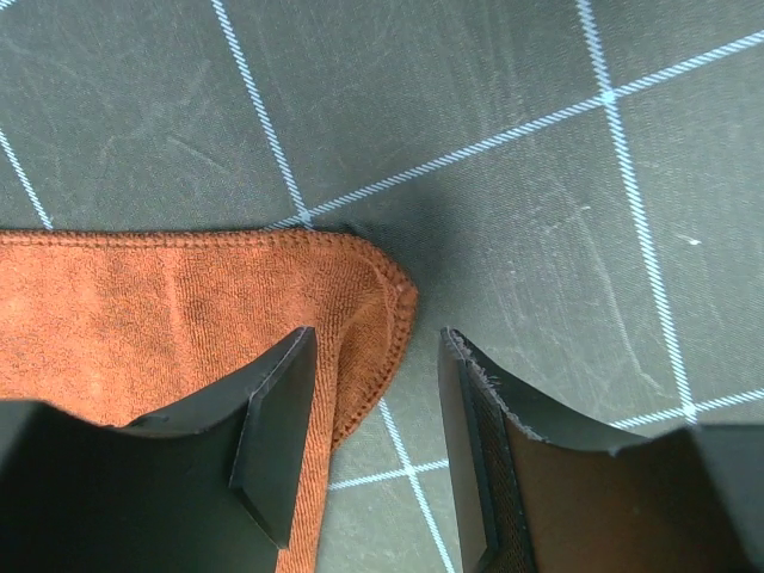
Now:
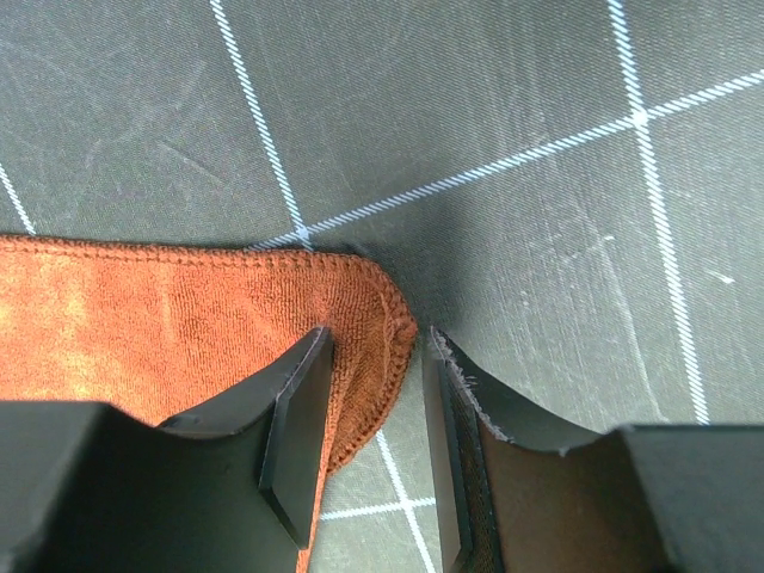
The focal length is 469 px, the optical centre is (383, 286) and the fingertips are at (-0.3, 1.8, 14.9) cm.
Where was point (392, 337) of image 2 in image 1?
[395, 303]
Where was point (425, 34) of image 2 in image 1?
[411, 27]
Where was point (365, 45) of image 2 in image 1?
[357, 40]
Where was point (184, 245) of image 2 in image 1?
[190, 230]
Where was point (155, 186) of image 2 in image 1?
[165, 178]
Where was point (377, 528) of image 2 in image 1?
[383, 494]
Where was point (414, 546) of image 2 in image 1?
[419, 510]
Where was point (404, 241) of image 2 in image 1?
[398, 219]
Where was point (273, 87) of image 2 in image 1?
[274, 81]
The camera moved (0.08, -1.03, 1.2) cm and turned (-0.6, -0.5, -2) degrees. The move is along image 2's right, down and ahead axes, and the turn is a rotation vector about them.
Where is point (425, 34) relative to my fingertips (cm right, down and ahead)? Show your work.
Same point in image 1: (411, 27)
Lens distortion: small
Corrected for the turn = (411, 27) rotated by (0.6, 0.5, 2) degrees = (424, 22)
Shift in y = 22 − 34 = -12 px
Pixels from centre = 22 − 286 = -264 px
Depth = (focal length × move down − pixels from centre × move ahead) / shift = (469 × (-1.03) − (-264) × 1.2) / (-12) = (-483.07 − (-316.8)) / (-12) = -166.27 / (-12) = 13.9 cm
Right of the camera = (x − centre x) × depth / focal length = (425 − 383) × 13.9 / 469 = 1.2 cm
Down from the camera = (y − centre y) × depth / focal length = (34 − 286) × 13.9 / 469 = -7.5 cm
From the fingertips = (right, down, depth) − fingertips = (1.2, -7.5, 13.9) − (-0.3, 1.8, 14.9) = (1.5, -9.3, -1.0) cm
If I closed now, would that point be between the fingertips? no
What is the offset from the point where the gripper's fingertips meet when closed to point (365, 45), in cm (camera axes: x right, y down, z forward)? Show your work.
Same point in image 1: (357, 40)
Lens distortion: small, but the point shifts too little to triangulate reliably
Estimated depth ≈ 13.5 cm
Right of the camera = (x − centre x) × depth / focal length = (365 − 383) × 13.5 / 469 = -0.5 cm
Down from the camera = (y − centre y) × depth / focal length = (45 − 286) × 13.5 / 469 = -6.9 cm
From the fingertips = (right, down, depth) − fingertips = (-0.5, -6.9, 13.5) − (-0.3, 1.8, 14.9) = (-0.2, -8.7, -1.4) cm
If I closed now, would that point be between the fingertips? no
